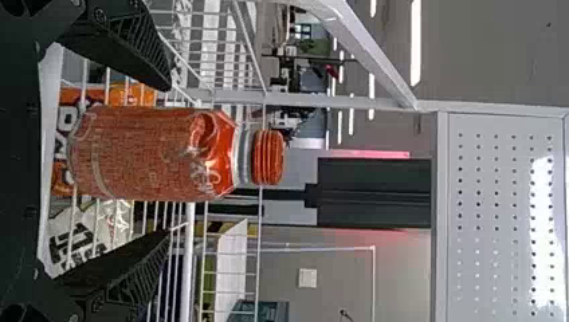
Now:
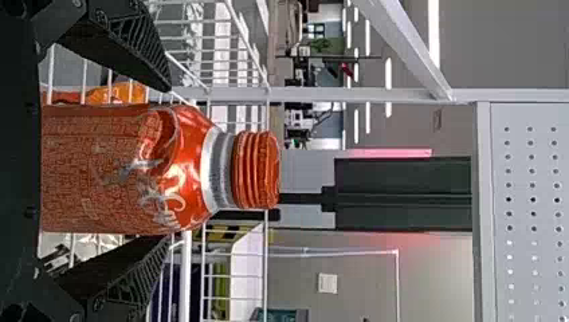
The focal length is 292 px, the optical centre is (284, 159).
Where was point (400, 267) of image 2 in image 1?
[376, 262]
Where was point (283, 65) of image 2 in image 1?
[270, 63]
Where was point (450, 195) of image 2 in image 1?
[423, 194]
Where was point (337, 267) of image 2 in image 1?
[317, 263]
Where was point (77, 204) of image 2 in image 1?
[145, 176]
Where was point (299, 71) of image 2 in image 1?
[285, 70]
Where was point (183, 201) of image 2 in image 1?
[219, 176]
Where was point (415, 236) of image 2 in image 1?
[391, 234]
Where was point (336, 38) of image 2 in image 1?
[322, 39]
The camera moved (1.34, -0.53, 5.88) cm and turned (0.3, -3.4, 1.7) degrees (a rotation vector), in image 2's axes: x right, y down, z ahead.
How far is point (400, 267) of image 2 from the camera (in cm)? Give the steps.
Match in image 1: (376, 262)
Lens distortion: small
Without the rotation = (376, 262) rotated by (-0.3, 3.4, -1.7) degrees = (399, 263)
Shift in y = 263 - 267 = -4 px, too small to triangulate
Depth: about 187.4 cm
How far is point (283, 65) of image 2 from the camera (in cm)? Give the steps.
Match in image 1: (270, 63)
Lens distortion: small
Without the rotation = (270, 63) rotated by (-0.3, 3.4, -1.7) degrees = (285, 65)
Shift in x = 285 - 283 = 2 px, too small to triangulate
Depth: about 721.0 cm
